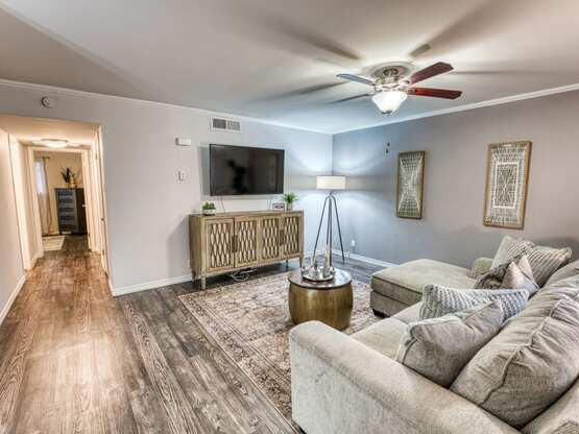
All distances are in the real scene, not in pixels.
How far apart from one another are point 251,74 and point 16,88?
7.99 ft

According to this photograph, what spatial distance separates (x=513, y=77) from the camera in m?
2.87

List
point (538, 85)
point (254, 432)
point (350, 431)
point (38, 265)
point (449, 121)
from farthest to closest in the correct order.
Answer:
point (38, 265) → point (449, 121) → point (538, 85) → point (254, 432) → point (350, 431)

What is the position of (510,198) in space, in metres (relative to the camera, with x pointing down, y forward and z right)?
(-0.22, 3.60, 2.70)

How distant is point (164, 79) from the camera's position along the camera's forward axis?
2.97 meters

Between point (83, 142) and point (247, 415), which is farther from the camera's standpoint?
point (83, 142)

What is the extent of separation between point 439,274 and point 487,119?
2.21 meters

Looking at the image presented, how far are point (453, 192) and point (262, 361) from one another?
134 inches

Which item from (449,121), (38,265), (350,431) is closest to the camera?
(350,431)

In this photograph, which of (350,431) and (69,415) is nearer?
(350,431)

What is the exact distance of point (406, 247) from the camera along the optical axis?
4722mm

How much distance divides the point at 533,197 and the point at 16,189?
7070 mm

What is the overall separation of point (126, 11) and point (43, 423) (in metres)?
2.53

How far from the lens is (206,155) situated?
431cm

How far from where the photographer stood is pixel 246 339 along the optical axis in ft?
8.79

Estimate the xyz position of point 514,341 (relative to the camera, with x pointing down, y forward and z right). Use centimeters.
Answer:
(44, 104, 79)

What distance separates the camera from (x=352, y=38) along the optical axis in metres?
2.13

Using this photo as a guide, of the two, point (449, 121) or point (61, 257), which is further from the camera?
point (61, 257)

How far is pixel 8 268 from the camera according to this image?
3.45 m

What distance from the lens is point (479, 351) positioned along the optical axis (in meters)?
1.14

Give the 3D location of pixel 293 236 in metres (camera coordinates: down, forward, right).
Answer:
(0.32, 4.92, 0.07)

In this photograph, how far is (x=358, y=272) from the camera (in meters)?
4.70

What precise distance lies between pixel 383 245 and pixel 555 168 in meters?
2.45
